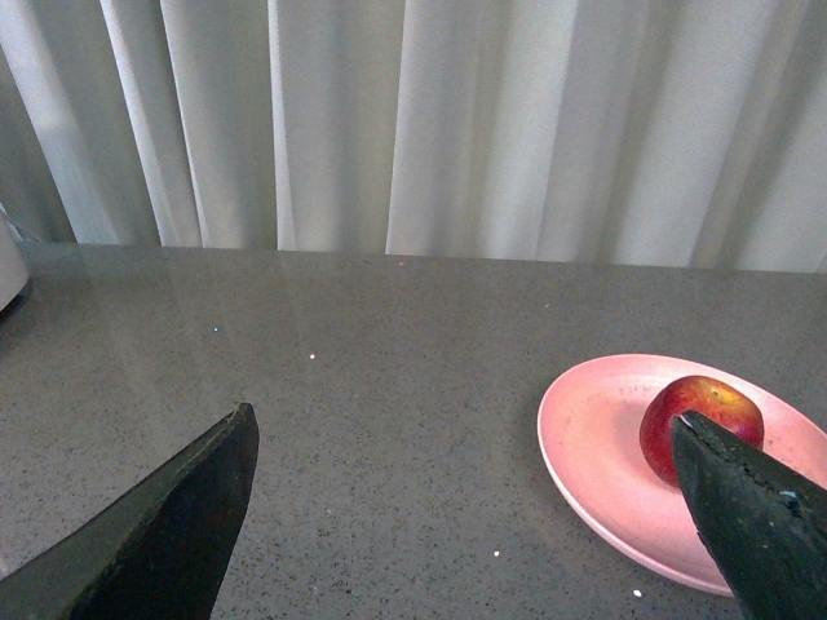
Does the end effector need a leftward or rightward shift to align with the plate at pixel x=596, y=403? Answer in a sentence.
In the photo, the plate at pixel x=596, y=403 is found to the right of the gripper.
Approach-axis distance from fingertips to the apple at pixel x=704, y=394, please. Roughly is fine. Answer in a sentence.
Projected onto the approach axis, the distance from the fingertips to the apple at pixel x=704, y=394 comes to 21 cm.
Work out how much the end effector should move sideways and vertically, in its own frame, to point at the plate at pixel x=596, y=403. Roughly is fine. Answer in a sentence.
In the tool frame, pointing the fingers straight at the plate at pixel x=596, y=403 calls for a shift of 16 cm to the right and 23 cm down.
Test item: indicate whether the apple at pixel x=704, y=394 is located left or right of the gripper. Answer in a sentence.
Relative to the end effector, the apple at pixel x=704, y=394 falls on the right.
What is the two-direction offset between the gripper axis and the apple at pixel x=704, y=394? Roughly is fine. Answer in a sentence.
To center the apple at pixel x=704, y=394 on the tool axis, the gripper moves 20 cm to the right and 16 cm down.
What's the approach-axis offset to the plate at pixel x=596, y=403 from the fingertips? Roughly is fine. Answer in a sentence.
The gripper's remaining advance to be level with the plate at pixel x=596, y=403 is 28 cm.
